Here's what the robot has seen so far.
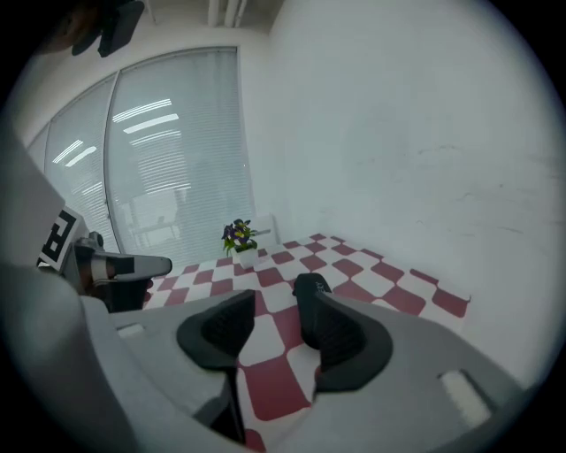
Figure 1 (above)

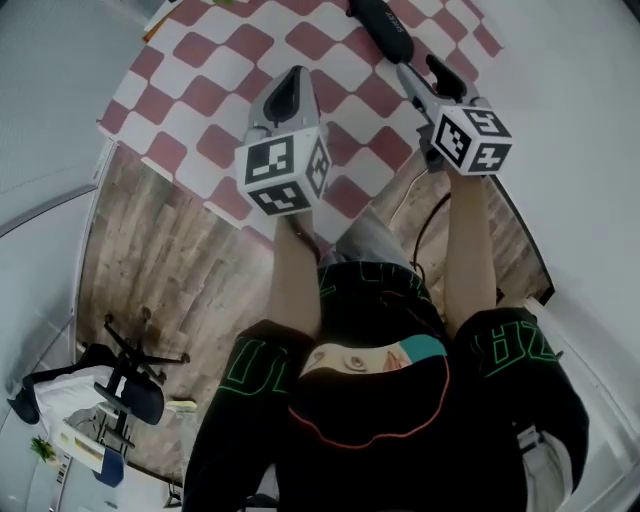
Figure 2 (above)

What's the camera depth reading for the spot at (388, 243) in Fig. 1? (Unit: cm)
~35.2 centimetres
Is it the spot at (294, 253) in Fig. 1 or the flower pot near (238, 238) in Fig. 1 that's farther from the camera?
the spot at (294, 253) in Fig. 1
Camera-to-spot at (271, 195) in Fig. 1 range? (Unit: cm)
~92.1 centimetres
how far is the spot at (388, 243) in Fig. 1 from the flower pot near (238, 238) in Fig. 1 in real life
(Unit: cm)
~45.7 centimetres
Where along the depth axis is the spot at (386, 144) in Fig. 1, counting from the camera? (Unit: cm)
~28.6 centimetres
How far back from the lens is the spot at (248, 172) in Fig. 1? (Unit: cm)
~85.3 centimetres
